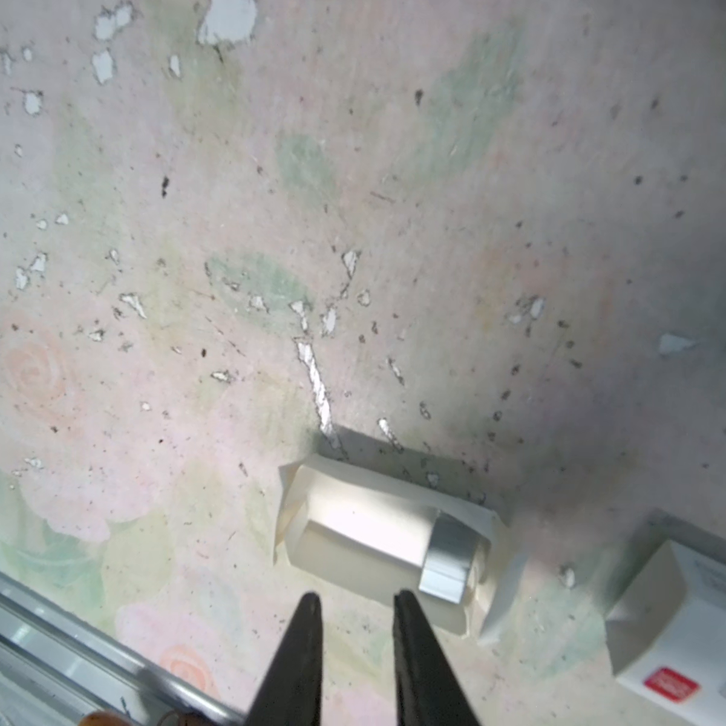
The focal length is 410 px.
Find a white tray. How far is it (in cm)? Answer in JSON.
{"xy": [294, 488], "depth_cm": 12.6}
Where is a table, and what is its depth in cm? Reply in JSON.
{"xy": [139, 187], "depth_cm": 12.2}
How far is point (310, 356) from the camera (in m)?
0.119
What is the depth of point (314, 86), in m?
0.100
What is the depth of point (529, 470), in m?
0.108
